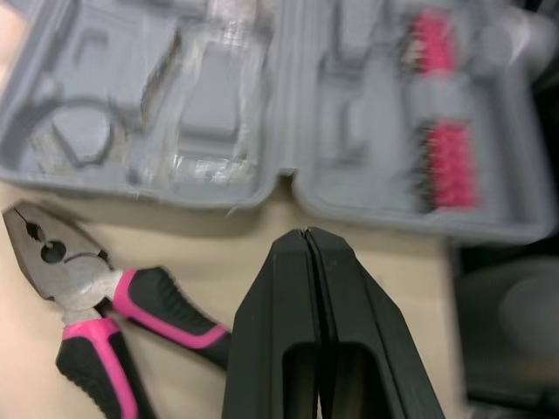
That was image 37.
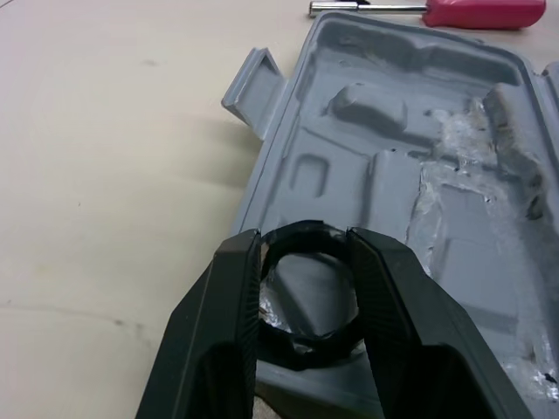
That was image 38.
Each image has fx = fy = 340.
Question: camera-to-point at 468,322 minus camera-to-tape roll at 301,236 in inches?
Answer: -1.8

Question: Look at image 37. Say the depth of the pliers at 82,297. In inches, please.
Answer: 5.2

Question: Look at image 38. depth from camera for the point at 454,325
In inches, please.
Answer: 2.4

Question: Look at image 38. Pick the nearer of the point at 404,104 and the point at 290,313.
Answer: point at 290,313

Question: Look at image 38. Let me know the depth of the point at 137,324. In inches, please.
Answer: 4.3

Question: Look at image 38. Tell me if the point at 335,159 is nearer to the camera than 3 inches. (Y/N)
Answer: N

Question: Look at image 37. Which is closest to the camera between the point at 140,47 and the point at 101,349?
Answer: point at 101,349

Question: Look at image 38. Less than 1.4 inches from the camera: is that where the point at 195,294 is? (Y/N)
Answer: N

